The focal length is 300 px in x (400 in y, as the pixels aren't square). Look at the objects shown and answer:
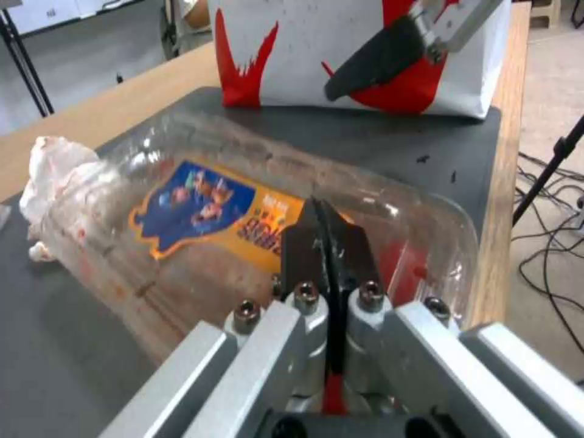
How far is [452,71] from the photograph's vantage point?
23.3 centimetres

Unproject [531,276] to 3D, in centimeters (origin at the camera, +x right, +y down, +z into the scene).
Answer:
(86.3, 15.3, 104.4)

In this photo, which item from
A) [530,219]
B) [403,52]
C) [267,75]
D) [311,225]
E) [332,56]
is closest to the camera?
[311,225]

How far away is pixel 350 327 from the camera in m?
0.092

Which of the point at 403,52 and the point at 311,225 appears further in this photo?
the point at 403,52

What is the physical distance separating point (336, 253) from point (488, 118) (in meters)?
0.217

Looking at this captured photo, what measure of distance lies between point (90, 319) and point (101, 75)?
3143 mm

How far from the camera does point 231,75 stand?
0.340 meters

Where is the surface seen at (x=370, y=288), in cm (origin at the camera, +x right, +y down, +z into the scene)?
(2.6, 1.7, 9.5)

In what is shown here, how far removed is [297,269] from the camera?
0.103m

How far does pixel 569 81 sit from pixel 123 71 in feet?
11.915

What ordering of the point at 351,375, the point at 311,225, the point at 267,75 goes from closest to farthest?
the point at 351,375 < the point at 311,225 < the point at 267,75

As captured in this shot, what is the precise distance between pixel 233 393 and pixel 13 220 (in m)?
0.291

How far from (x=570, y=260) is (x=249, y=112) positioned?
4.310 feet

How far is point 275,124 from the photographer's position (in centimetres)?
30.3

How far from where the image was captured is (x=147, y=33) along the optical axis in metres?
2.942

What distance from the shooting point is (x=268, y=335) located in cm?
7.6

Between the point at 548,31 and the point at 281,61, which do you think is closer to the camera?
the point at 281,61

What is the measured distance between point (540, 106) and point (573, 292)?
127.9cm

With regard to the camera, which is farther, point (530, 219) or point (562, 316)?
point (530, 219)

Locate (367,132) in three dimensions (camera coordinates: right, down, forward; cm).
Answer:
(6.6, -5.7, 25.6)

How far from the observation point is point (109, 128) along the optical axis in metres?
0.391

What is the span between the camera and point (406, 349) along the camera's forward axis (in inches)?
3.07
